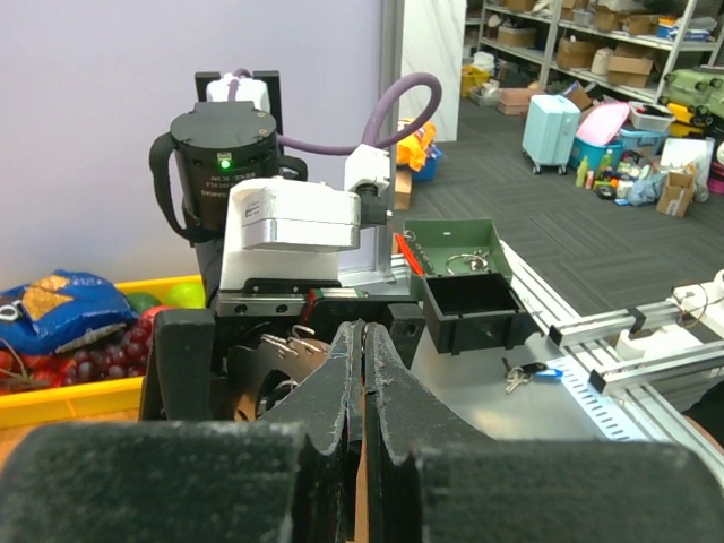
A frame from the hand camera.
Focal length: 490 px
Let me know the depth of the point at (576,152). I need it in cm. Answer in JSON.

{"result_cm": 374.0}

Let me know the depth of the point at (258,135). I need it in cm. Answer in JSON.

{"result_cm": 25.7}

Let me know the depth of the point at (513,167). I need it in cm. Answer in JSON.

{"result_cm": 380.2}

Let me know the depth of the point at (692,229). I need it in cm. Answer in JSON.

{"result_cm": 298.7}

